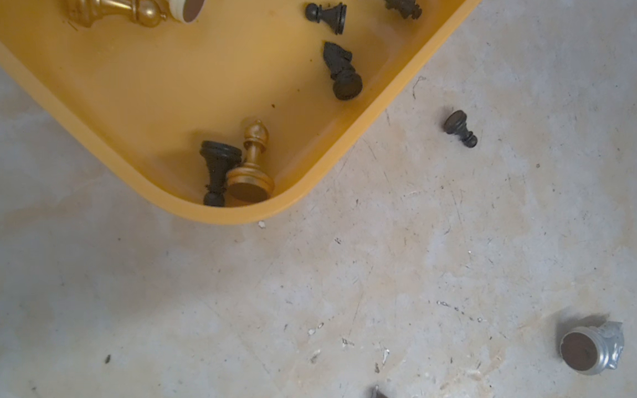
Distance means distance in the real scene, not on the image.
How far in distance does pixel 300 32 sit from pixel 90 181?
14.0cm

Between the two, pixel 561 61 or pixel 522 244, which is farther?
pixel 561 61

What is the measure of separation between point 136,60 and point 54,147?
2.30 inches

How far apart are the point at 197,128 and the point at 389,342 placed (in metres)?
0.158

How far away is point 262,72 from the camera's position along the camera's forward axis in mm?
223

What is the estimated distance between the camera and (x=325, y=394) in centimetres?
20.1

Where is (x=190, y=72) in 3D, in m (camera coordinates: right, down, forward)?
(-0.069, -0.063, 0.213)

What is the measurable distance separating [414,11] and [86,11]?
18.3cm

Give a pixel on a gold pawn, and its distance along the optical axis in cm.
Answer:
[104,1], 19.5 cm

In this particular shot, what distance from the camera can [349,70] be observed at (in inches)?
8.75

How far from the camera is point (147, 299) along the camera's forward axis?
0.618 feet

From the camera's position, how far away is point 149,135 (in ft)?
0.659

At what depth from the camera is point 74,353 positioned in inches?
6.95

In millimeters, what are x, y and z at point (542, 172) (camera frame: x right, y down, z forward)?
(162, -17, 265)

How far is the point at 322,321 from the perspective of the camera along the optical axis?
20.8cm

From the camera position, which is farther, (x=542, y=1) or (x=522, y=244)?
(x=542, y=1)

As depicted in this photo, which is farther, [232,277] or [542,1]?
[542,1]

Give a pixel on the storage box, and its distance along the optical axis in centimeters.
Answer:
(166,82), 20.8 centimeters

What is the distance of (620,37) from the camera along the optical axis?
1.007 ft
